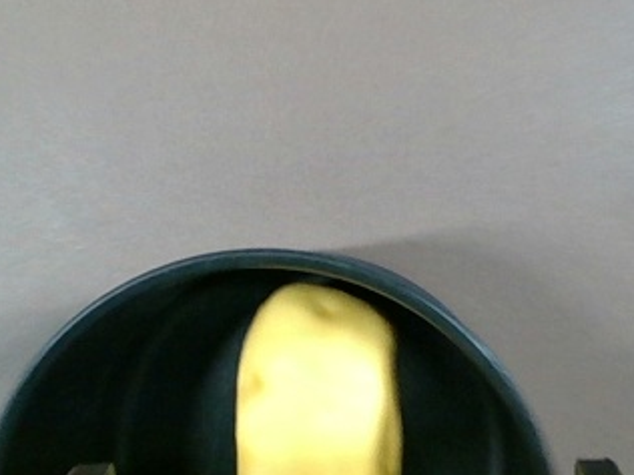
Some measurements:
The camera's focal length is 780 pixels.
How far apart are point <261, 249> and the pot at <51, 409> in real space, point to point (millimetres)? Looks like 94 millimetres.
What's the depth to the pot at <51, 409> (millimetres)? Looks like 268 millimetres.
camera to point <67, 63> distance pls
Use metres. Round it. Approximately 0.32 metres.
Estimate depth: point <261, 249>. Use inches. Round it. I'd estimate 12 inches.
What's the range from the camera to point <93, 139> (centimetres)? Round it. 32 centimetres from the camera.
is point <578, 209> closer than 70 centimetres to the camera Yes
